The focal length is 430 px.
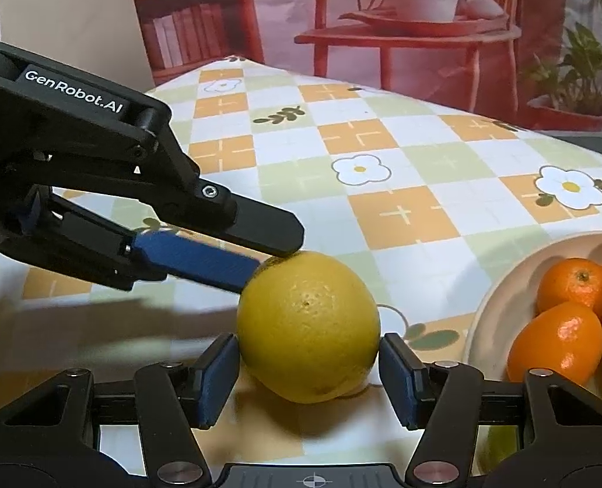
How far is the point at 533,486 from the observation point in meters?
0.048

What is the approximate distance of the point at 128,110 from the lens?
0.120 meters

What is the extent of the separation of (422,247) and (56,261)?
0.628 ft

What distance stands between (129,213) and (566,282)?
0.893 feet

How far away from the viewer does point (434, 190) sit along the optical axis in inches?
10.93

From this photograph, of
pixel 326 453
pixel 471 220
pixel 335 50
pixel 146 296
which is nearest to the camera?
pixel 326 453

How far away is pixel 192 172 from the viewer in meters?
0.140

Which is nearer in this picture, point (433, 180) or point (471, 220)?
point (471, 220)

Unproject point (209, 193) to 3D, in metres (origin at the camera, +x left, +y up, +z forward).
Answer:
(0.031, 0.017, 0.146)

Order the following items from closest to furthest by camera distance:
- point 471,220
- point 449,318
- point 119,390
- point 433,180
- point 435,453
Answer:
1. point 435,453
2. point 119,390
3. point 449,318
4. point 471,220
5. point 433,180

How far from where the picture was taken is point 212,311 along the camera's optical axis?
0.716 ft

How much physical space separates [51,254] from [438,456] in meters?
0.183

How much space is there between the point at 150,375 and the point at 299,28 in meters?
0.755

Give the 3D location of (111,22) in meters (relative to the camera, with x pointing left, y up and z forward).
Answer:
(0.478, 0.555, 0.917)

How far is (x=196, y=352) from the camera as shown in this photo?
0.656ft

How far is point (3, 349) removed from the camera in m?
0.206

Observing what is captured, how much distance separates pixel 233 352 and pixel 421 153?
0.792 feet

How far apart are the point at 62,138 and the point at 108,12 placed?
103.8 centimetres

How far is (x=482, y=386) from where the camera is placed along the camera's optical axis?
8.3cm

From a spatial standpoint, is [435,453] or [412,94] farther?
[412,94]

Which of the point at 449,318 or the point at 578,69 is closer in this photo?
the point at 449,318

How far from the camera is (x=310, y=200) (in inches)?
11.09

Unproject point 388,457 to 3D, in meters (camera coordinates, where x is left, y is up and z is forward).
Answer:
(-0.033, -0.082, 0.151)
